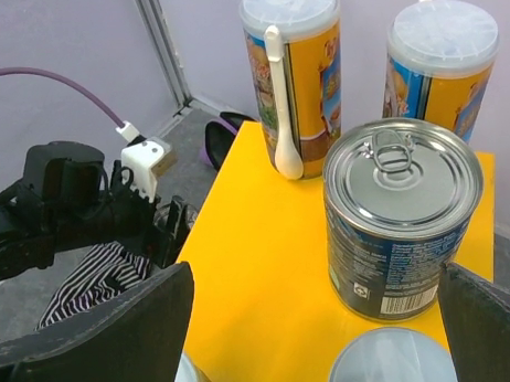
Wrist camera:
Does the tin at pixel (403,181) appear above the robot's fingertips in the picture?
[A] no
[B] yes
B
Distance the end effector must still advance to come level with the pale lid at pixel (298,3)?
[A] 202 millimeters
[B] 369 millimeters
A
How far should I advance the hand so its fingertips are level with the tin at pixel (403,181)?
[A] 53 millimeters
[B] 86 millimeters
B
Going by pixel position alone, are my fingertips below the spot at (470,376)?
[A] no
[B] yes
A
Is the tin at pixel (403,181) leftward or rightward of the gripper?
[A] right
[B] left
A
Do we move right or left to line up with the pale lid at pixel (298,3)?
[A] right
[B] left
B
